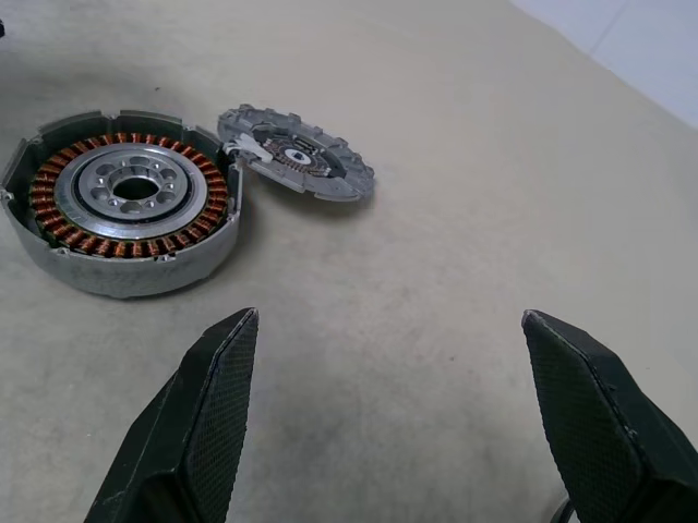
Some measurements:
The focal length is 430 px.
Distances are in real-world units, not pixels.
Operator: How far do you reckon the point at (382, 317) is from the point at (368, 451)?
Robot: 6 cm
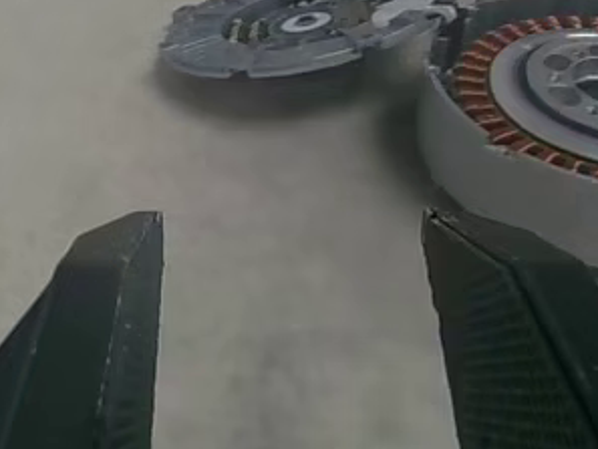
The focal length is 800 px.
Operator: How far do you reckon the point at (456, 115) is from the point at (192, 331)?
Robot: 8 cm
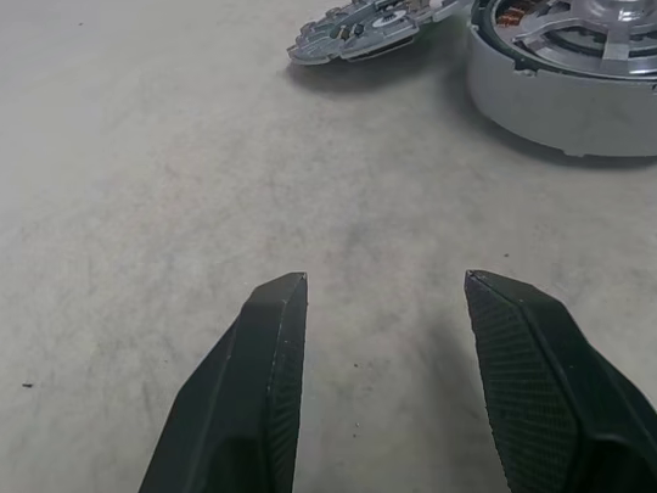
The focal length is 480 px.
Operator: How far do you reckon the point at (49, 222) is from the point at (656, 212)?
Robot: 17 cm
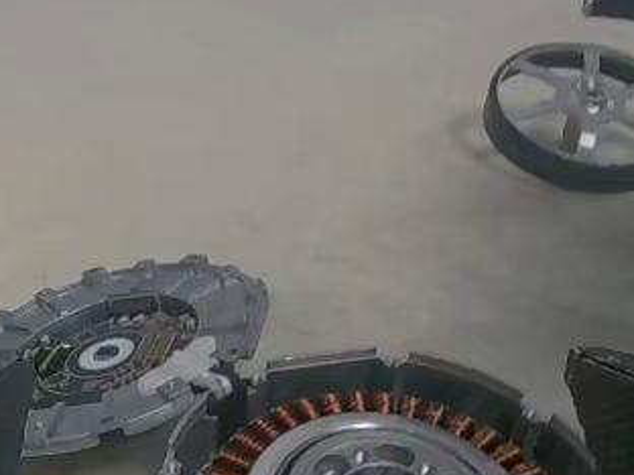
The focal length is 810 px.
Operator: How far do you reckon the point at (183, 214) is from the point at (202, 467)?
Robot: 13 cm
